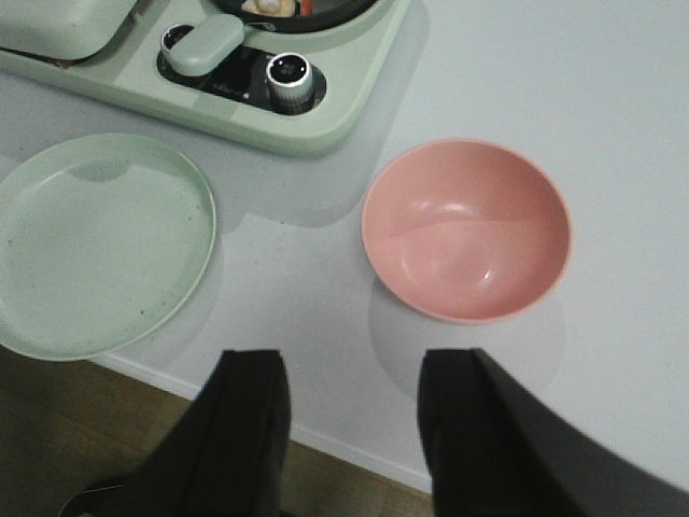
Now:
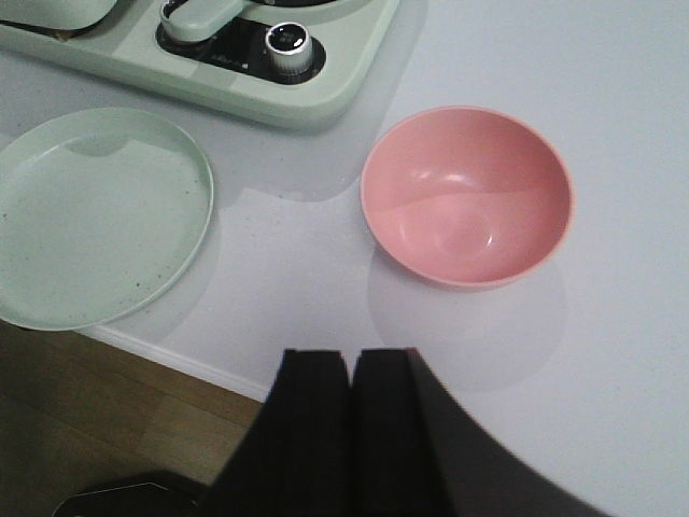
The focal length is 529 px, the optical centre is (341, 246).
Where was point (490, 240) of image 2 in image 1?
[489, 271]
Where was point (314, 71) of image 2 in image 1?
[316, 101]
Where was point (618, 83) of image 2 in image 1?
[618, 106]
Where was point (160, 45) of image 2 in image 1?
[161, 73]
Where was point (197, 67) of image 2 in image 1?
[198, 96]
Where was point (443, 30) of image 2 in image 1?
[443, 50]
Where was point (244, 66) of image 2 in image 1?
[246, 96]
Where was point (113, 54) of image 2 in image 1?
[114, 82]
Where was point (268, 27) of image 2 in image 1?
[269, 55]
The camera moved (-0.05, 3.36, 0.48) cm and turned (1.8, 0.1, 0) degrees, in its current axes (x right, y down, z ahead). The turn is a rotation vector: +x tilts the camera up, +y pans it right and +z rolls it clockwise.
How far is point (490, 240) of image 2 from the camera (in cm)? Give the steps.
Same point in image 1: (489, 271)
Lens distortion: small
Corrected for the turn = (489, 271) rotated by (-1.8, -0.1, 0) degrees = (488, 288)
Disparity in y = 288 - 240 = 48 px
Pixels from centre = 288 - 246 = 42 px
Depth = (focal length * move down - pixels from centre * move ahead) / disparity = (529 * 3.36 - 42 * 0.48) / 48 = (1777.44 - 20.16) / 48 = 1757.28 / 48 = 36.6 cm
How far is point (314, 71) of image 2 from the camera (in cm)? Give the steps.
Same point in image 1: (316, 101)
Lens distortion: small
Corrected for the turn = (316, 101) rotated by (-1.8, -0.1, 0) degrees = (315, 119)
Disparity in y = 119 - 71 = 48 px
Pixels from centre = 119 - 246 = -127 px
Depth = (focal length * move down - pixels from centre * move ahead) / disparity = (529 * 3.36 - (-127) * 0.48) / 48 = (1777.44 - (-60.96)) / 48 = 1838.4 / 48 = 38.3 cm
